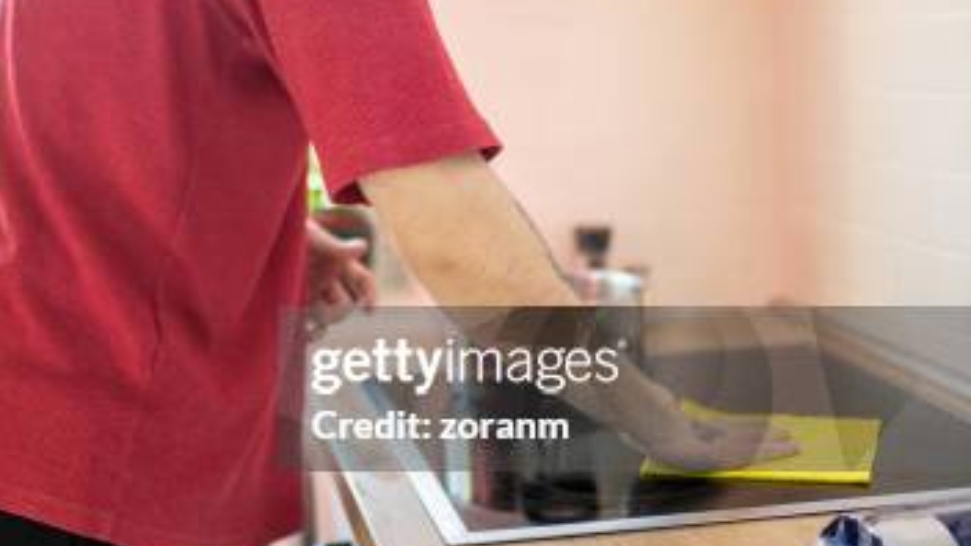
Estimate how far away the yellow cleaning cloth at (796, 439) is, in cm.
114.6
